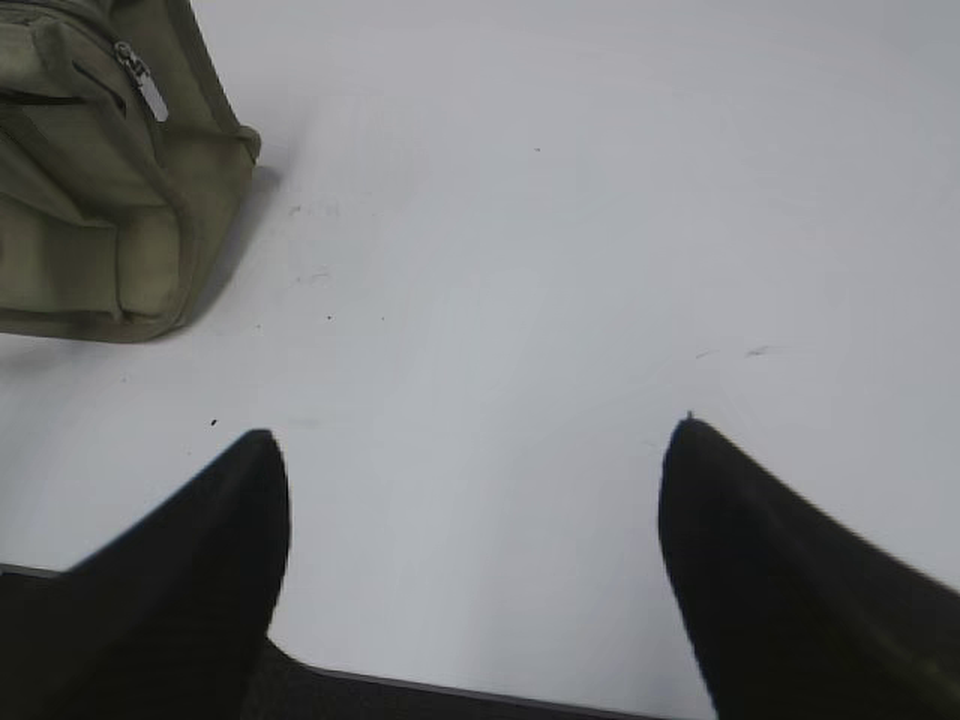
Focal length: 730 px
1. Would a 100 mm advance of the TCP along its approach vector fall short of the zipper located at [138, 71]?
Yep
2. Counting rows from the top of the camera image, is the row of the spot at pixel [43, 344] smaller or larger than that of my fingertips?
Smaller
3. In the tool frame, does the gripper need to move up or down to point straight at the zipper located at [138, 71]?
Up
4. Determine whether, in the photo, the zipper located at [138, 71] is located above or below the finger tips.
Above
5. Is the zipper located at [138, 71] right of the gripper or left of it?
left
